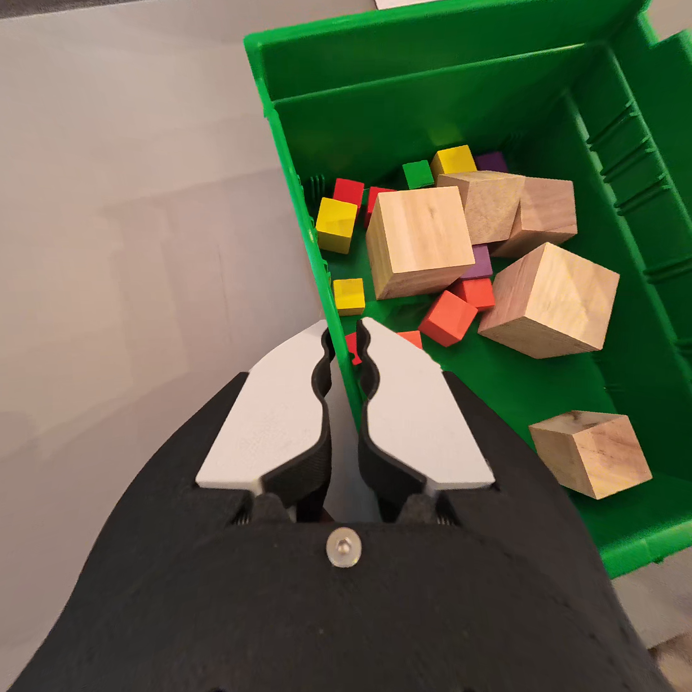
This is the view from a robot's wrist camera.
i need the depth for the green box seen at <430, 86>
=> 16.1 cm
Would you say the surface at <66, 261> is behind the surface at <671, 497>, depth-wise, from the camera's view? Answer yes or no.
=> Yes
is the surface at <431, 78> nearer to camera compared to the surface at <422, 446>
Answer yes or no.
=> No
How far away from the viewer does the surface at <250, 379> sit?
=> 9.1 cm
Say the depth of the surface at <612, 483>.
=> 16.3 cm
